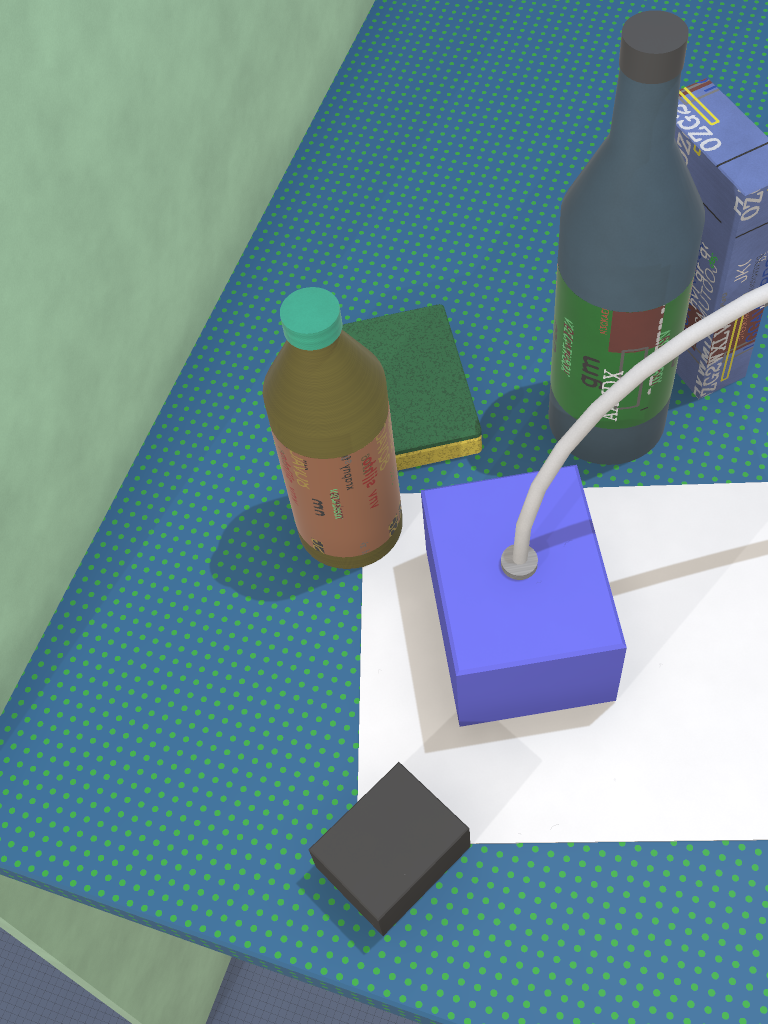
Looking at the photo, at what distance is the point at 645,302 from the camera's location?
0.686 metres

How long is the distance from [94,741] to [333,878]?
0.172 meters

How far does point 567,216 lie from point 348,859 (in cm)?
35.6

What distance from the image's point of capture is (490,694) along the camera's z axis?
69.8 centimetres

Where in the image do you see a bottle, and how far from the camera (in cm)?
(333, 435), 67.0 cm

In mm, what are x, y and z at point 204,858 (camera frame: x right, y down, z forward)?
(-99, 191, 706)

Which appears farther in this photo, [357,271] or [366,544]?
[357,271]

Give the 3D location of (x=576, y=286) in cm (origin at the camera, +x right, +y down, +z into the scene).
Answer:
(10.5, -12.3, 69.5)

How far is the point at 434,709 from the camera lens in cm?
74.0

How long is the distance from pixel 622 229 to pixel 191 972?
2.996ft

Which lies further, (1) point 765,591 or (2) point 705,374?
(2) point 705,374

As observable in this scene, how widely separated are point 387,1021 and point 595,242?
3.183 ft

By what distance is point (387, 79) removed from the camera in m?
1.025

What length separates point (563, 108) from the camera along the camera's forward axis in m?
0.992

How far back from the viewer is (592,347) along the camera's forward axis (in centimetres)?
72.6

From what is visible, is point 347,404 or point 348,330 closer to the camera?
point 347,404

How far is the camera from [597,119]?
0.983 meters

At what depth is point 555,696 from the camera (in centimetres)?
71.4

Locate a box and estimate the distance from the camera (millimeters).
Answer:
(391, 848), 666 millimeters
